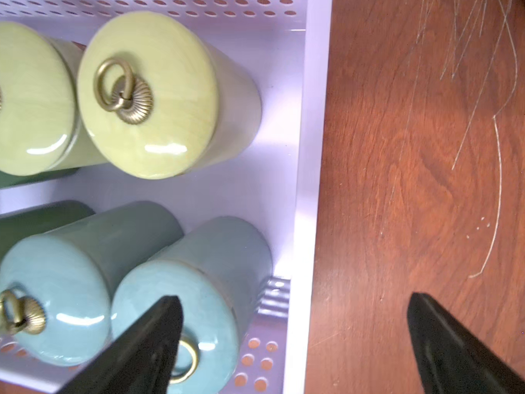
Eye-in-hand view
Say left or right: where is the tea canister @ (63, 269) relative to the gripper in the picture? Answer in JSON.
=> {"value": "left"}
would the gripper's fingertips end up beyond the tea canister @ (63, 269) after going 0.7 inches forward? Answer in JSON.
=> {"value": false}
